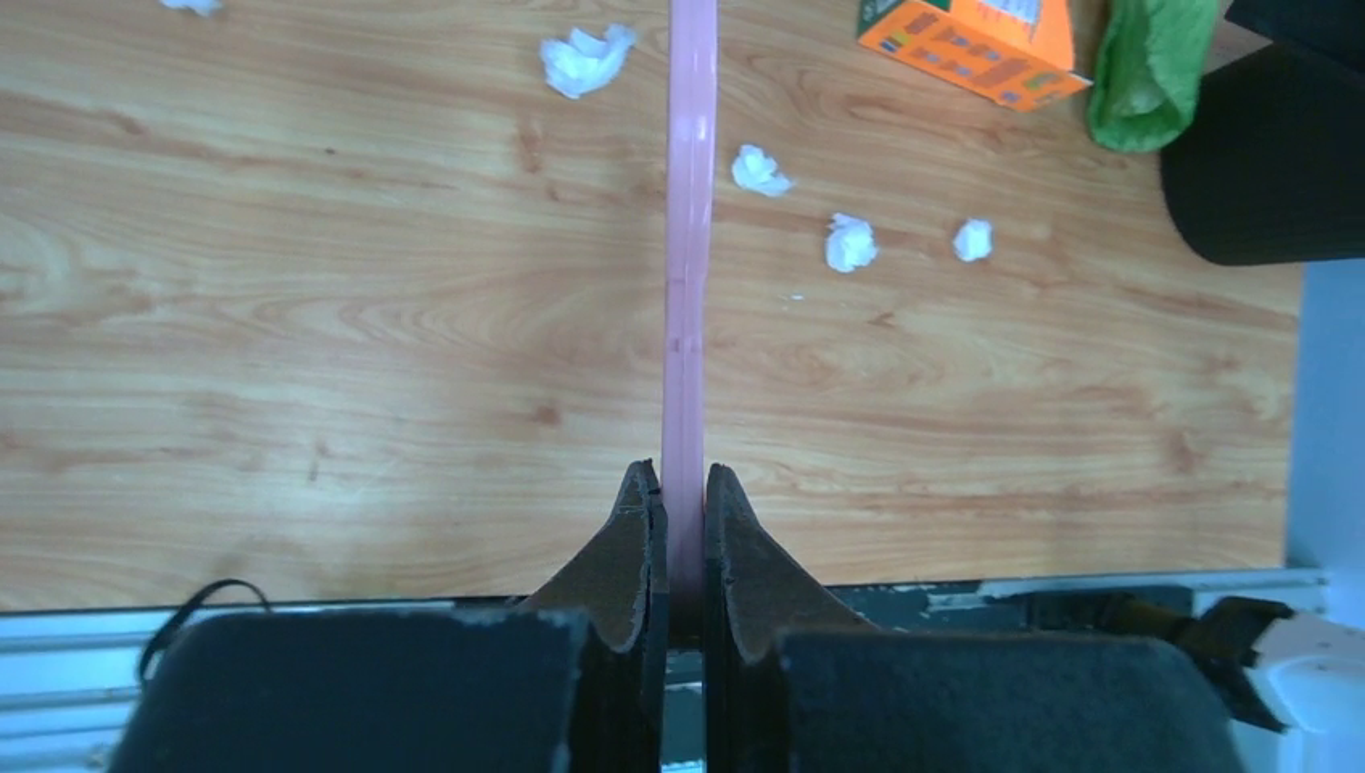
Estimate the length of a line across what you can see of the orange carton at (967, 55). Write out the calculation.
Actual size ≈ 13.0 cm
Edges: (887, 55), (1074, 55)
Size in the image = 1074 − 887 = 187 px
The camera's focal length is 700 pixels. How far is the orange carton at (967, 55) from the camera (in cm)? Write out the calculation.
Depth = focal length × actual size ÷ size in the image = 700 × 13.0 ÷ 187 = 48.7 cm
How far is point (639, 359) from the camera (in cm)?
46.7
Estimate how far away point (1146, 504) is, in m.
0.638
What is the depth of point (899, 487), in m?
0.542
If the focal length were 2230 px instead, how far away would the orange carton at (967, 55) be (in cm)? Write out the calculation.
Depth = focal length × actual size ÷ size in the image = 2230 × 13.0 ÷ 187 = 155.0 cm
